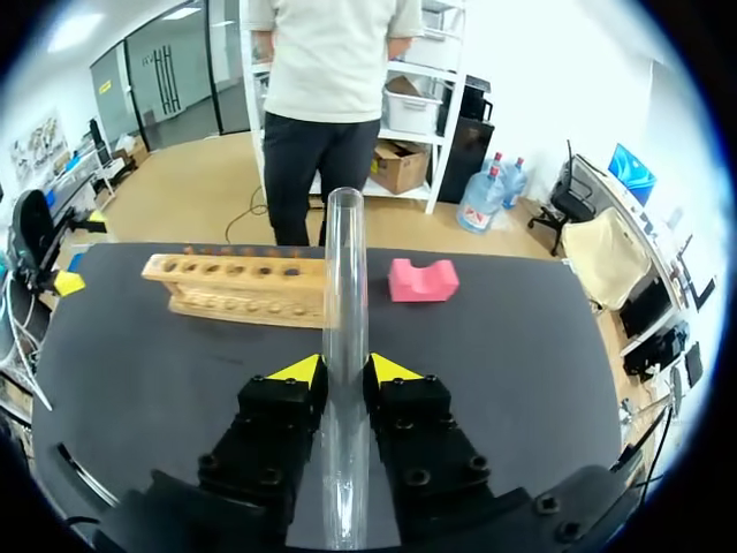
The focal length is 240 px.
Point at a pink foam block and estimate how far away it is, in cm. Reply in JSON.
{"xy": [433, 282], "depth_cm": 30.1}
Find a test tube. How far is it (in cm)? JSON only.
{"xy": [347, 300], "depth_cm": 10.6}
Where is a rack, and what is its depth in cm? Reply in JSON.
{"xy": [451, 80], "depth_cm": 91.7}
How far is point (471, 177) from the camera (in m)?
1.402
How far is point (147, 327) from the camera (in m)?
0.251
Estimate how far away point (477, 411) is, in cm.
21.7
